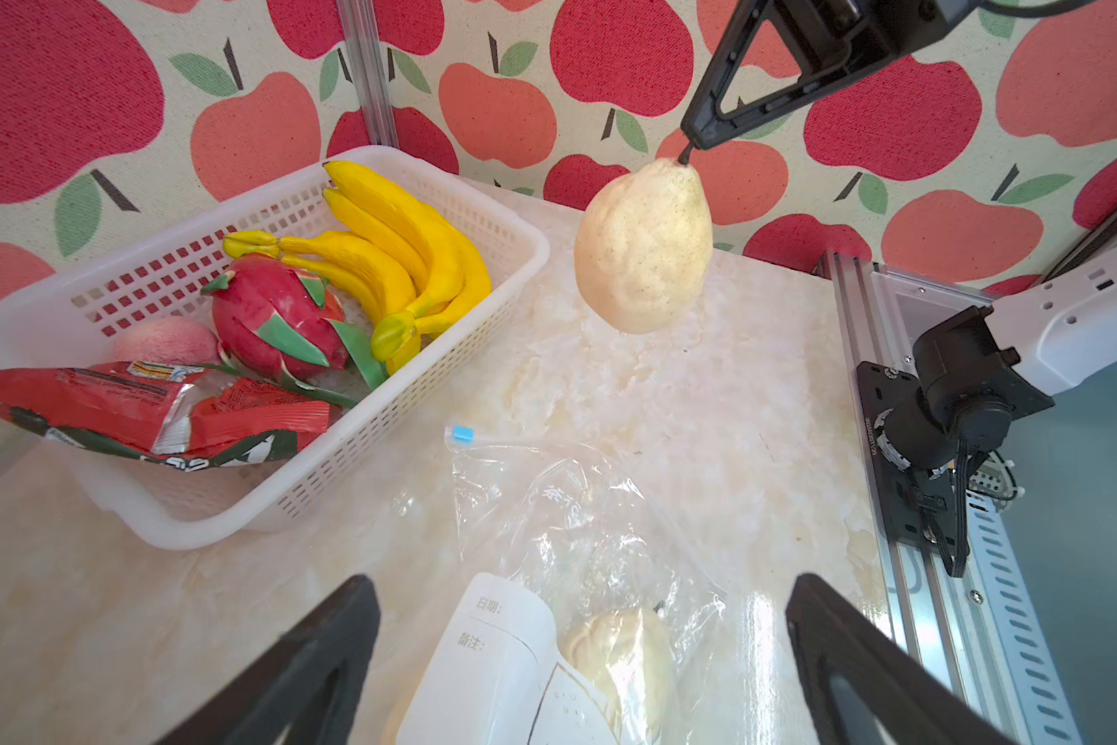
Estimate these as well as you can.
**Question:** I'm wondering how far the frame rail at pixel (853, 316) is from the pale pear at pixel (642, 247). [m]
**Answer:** Approximately 0.512 metres.

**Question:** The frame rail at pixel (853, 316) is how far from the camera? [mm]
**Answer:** Approximately 582 millimetres.

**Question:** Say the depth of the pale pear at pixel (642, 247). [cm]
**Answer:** Approximately 19.1 centimetres.

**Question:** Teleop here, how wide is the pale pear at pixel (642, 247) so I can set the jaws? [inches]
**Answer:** Approximately 2.6 inches.

